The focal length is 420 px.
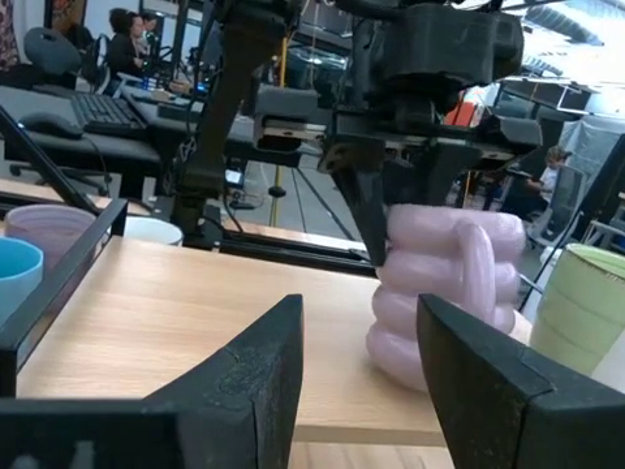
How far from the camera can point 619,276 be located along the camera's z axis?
0.230m

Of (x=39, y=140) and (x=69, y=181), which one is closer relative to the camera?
(x=69, y=181)

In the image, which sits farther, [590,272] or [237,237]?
[237,237]

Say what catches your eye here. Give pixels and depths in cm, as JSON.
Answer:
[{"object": "mug", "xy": [419, 275], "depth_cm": 24.3}]

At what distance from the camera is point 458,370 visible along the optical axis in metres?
0.080

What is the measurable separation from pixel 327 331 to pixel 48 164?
0.526m

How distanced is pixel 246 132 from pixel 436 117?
944mm

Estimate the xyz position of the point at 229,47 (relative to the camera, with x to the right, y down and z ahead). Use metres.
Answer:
(-0.103, -0.235, 0.533)

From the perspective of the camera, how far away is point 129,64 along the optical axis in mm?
3175

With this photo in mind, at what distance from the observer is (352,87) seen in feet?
0.900

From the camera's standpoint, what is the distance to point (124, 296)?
0.944 ft

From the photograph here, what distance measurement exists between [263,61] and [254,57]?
1.3 centimetres

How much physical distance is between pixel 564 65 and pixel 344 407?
5.099 m

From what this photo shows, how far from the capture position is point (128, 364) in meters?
0.231

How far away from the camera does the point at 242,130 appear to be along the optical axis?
1.153 m

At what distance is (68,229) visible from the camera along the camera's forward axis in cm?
48.4

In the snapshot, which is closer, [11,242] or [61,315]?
[61,315]

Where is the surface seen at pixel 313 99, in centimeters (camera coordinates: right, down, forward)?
(0.1, -8.1, 25.4)
